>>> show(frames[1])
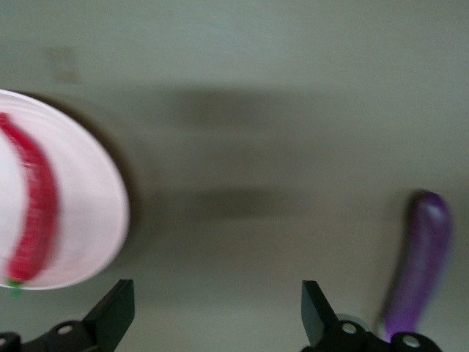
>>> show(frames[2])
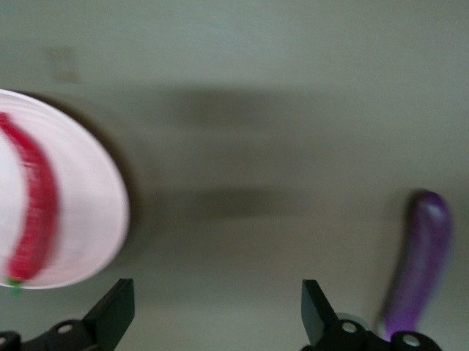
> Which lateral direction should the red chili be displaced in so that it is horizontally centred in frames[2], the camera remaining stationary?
right
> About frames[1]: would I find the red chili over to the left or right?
left
